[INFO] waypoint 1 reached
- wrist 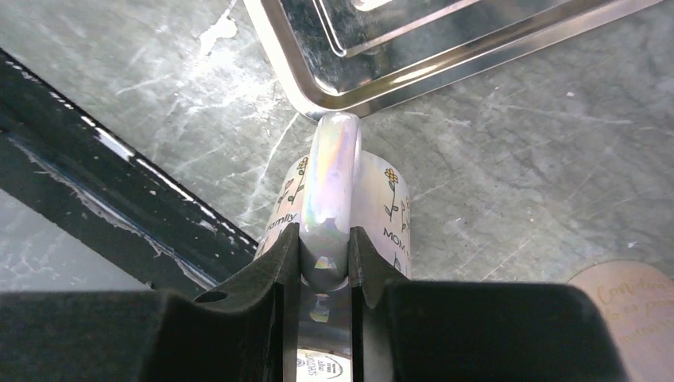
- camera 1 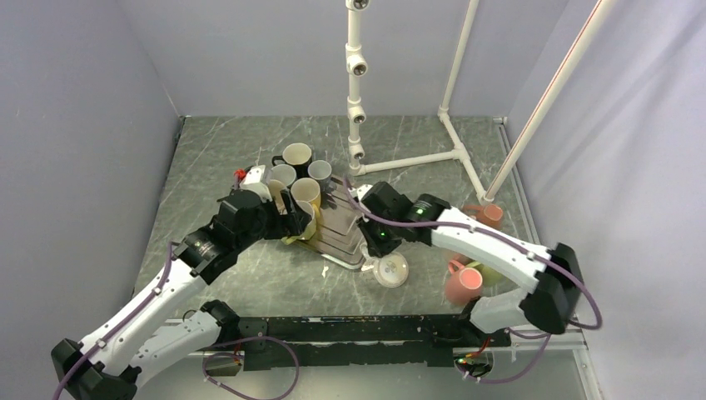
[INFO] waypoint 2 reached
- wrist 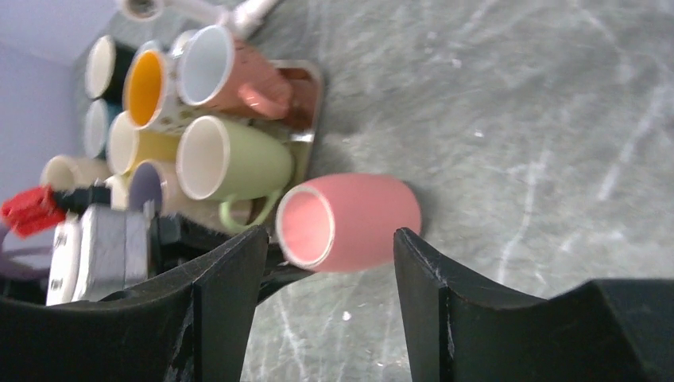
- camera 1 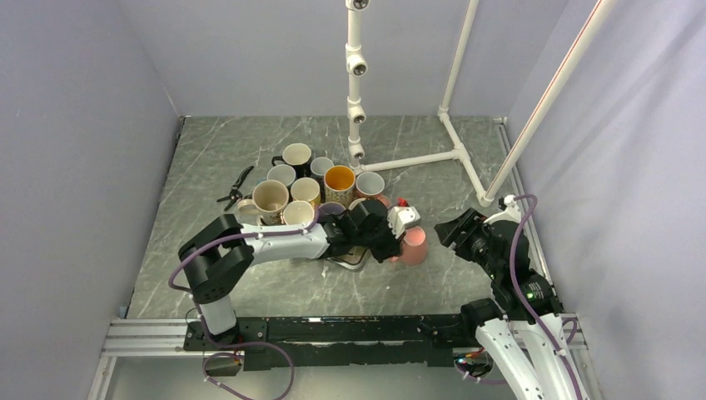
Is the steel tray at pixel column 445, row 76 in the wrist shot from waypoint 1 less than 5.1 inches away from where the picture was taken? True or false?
False
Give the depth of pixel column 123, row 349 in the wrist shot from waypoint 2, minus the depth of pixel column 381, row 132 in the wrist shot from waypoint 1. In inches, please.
-7.9
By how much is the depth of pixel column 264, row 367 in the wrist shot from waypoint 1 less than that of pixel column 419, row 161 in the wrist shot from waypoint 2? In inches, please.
9.6
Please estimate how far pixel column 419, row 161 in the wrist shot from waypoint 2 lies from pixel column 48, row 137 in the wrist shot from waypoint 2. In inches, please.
34.3
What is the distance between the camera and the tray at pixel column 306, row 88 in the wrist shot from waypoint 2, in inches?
15.7
